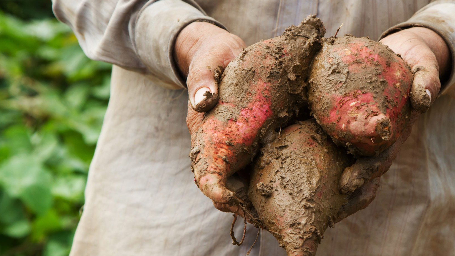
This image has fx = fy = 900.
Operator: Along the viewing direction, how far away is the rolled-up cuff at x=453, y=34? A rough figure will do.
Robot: About 789 millimetres.
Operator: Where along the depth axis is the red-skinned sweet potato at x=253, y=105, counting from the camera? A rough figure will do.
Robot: About 756 millimetres from the camera.
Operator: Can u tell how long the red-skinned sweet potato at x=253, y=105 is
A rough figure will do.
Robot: It measures roughly 171 millimetres.
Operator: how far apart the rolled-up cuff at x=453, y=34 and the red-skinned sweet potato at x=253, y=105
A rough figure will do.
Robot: About 189 millimetres.
